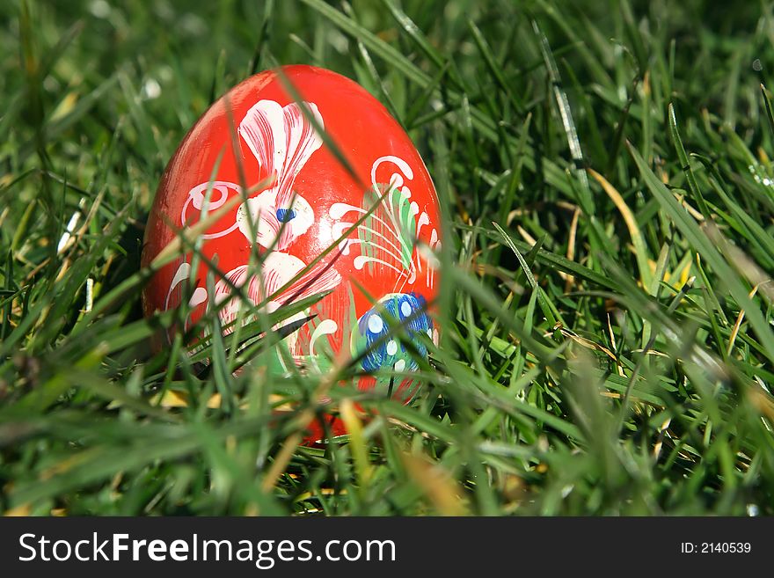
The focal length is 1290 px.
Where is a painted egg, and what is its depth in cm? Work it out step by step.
Location: (303, 226)
Endpoints: (214, 105), (417, 384)
Apparent span = sqrt((417 - 214)^2 + (384 - 105)^2) = 345 px
Physical span ≈ 5.2 cm
Depth = focal length * physical span / apparent span = 1290 * 5.2 / 345 = 19.4 cm
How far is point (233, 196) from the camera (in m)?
0.192
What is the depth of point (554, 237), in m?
0.246
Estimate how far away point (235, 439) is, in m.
0.167
